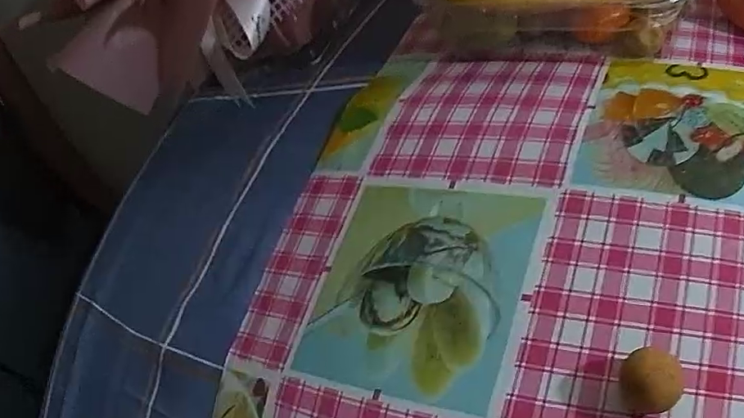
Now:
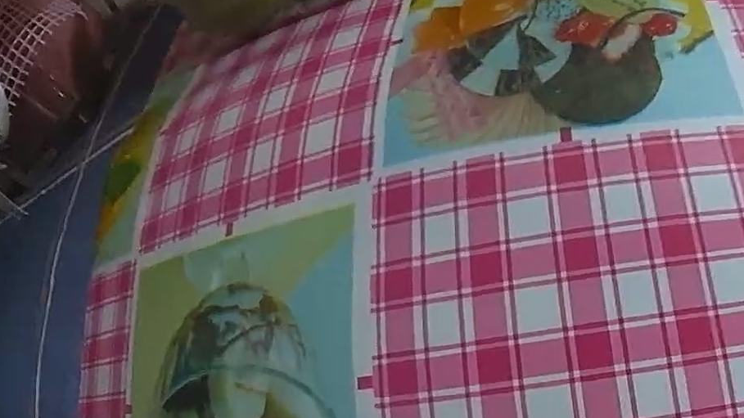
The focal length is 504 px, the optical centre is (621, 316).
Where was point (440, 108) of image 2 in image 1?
[612, 160]
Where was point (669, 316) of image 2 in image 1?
[711, 311]
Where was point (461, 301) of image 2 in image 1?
[598, 271]
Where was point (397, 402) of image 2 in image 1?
[543, 312]
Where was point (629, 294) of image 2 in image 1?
[693, 294]
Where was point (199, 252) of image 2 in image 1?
[424, 190]
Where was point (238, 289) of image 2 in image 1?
[451, 222]
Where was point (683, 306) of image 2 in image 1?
[720, 308]
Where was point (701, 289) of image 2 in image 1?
[733, 303]
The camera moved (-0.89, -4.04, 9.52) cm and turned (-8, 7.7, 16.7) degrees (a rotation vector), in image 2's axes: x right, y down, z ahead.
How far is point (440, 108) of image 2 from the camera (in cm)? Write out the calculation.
Same point in image 1: (612, 160)
Lens distortion: too large to triangulate
Depth by eye ≈ 14.5 cm
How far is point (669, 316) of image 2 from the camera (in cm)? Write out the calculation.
Same point in image 1: (711, 311)
Lens distortion: small
Without the rotation = (711, 311) rotated by (8, -7.7, -16.7) degrees = (629, 226)
Shift in y = 226 − 316 = -90 px
Pixels from centre = 226 − 316 = -90 px
Depth = (focal length × move down − pixels from centre × move ahead) / shift = (504 × (-4.04) − (-90) × 9.52) / (-90) = (-2036.16 − (-856.8)) / (-90) = -1179.36 / (-90) = 13.1 cm
